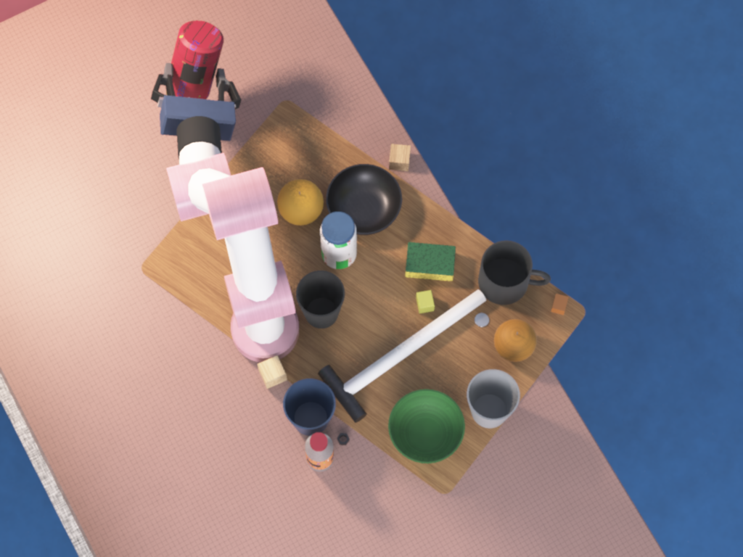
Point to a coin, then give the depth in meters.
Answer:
(482, 320), 3.285 meters

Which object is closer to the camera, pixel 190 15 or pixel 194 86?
pixel 194 86

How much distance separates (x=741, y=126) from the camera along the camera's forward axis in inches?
169.12

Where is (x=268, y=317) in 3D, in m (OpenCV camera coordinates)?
(-0.171, 0.065, 3.073)

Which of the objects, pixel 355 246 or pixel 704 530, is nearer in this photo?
pixel 355 246

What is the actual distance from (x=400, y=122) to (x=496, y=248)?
1.075 feet

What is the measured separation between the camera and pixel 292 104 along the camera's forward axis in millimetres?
3427

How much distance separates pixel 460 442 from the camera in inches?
124.47

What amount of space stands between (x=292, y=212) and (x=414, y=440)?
0.461 metres

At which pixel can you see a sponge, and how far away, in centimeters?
(430,261), 328.7 centimeters

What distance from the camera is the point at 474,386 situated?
3169mm

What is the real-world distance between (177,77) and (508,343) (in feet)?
2.446

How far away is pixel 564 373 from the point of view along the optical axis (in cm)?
409.2

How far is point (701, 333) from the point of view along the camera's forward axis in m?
4.124

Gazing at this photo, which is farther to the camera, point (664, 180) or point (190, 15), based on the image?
point (664, 180)

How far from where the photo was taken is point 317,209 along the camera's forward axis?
3.298 metres

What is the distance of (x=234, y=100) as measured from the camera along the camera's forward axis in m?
3.213

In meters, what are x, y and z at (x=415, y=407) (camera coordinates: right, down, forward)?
(0.077, 0.226, 3.217)

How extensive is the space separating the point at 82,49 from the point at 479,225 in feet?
3.701
